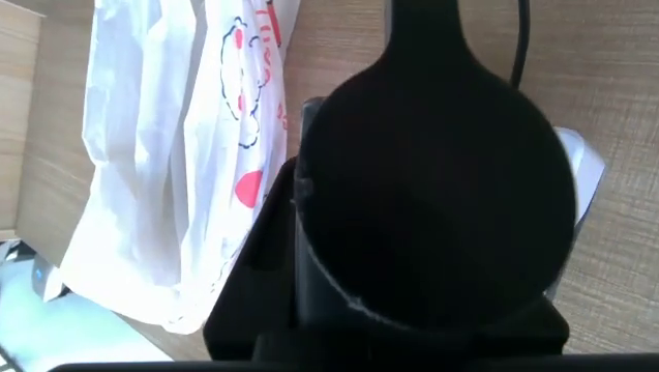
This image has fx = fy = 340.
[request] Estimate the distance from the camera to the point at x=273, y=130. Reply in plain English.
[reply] 9.3 inches from the camera.
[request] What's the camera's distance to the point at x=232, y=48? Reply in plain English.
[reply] 8.3 inches from the camera.
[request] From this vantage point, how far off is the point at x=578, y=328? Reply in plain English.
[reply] 7.0 inches or so.
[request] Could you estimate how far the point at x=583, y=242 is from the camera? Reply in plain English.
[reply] 7.0 inches or so.
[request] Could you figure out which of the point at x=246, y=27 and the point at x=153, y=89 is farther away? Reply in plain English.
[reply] Farther: the point at x=153, y=89
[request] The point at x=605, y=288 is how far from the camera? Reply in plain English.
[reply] That's 6.8 inches.
